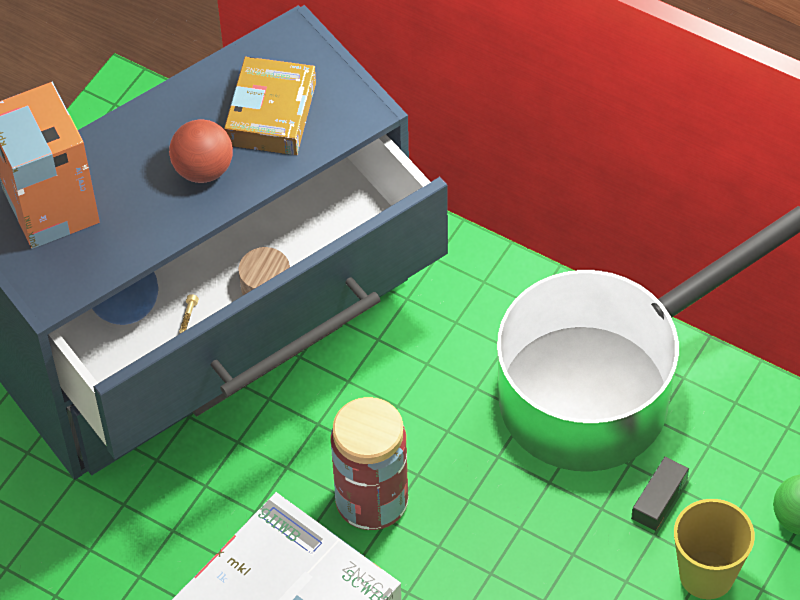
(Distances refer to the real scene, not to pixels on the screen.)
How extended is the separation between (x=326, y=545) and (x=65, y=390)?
0.277 meters

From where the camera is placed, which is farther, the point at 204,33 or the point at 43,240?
the point at 204,33

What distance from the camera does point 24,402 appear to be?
2.401m

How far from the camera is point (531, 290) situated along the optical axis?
239.1cm

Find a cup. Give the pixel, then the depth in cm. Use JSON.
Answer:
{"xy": [711, 546], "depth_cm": 232.6}

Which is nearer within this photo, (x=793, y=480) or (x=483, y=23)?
(x=793, y=480)

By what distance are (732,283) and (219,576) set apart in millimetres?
768

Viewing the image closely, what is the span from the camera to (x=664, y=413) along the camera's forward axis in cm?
238.2

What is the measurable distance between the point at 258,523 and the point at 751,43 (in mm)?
676

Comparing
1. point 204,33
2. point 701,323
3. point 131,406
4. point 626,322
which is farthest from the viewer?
point 204,33

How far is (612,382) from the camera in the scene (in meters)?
2.436

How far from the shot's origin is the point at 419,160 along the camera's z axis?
290.8cm

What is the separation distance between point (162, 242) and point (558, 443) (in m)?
0.422

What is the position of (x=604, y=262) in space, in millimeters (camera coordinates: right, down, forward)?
(233, -43, 2860)

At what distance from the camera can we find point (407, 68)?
2778mm

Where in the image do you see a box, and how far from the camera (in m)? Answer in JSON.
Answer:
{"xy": [660, 493], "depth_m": 2.346}

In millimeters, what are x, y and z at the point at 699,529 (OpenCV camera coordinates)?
(275, 211, 2305)

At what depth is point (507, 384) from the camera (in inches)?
92.22

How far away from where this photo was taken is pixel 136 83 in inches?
104.66
